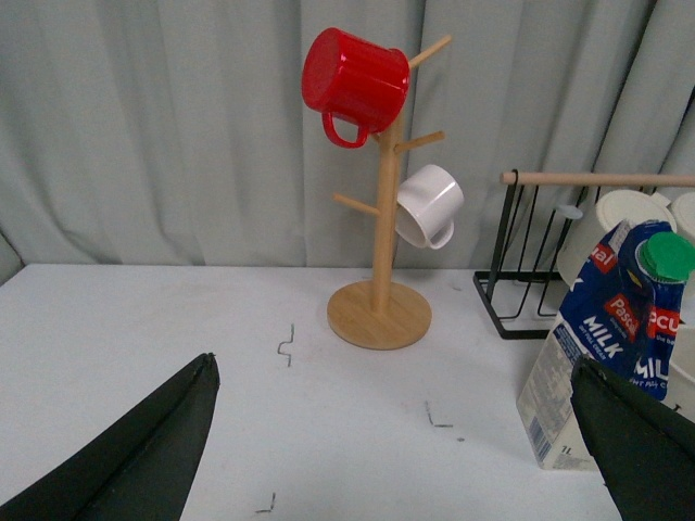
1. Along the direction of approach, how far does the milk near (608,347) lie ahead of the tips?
16.4 centimetres
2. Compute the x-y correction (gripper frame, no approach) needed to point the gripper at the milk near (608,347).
18.2 centimetres right / 13.8 centimetres down
